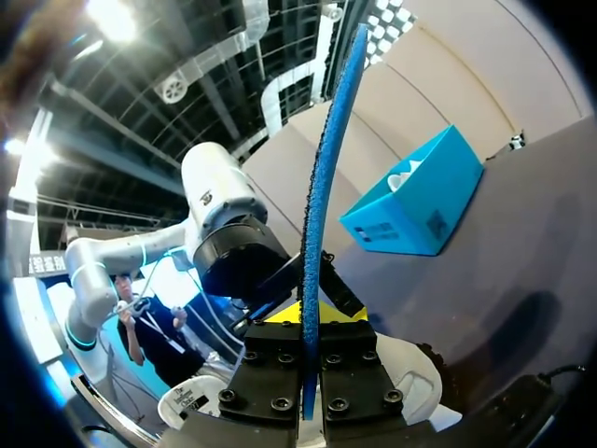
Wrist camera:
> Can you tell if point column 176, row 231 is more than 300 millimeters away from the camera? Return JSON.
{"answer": true}
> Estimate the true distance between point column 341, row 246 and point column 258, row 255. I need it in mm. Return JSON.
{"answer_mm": 1743}
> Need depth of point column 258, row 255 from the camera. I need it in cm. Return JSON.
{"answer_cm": 15.7}
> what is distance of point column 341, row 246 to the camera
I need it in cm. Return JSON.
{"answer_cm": 186.3}
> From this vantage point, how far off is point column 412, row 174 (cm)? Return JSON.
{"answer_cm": 30.0}
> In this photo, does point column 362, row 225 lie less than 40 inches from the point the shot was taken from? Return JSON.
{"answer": true}
